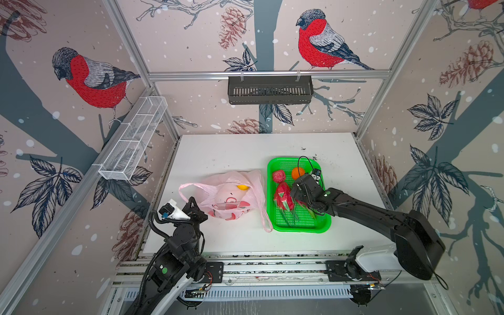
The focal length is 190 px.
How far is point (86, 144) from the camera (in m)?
0.646
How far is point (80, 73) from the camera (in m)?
0.626
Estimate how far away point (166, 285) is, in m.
0.516
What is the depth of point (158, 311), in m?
0.571
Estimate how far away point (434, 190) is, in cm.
72.2
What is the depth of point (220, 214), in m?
0.760
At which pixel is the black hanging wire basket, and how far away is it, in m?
(252, 90), 1.103 m
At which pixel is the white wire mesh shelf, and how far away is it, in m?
(131, 140), 0.795 m
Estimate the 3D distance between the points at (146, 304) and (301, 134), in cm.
108.0
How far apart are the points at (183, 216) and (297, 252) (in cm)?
50.5
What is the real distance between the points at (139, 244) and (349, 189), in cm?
105.1
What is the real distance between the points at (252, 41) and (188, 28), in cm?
28.4
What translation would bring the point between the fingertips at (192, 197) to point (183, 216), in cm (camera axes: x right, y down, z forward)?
0.9, 3.6, -10.4
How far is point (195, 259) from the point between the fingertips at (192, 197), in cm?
21.1
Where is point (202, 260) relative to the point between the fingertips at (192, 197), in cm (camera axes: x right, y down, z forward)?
5.9, 20.1, -6.3
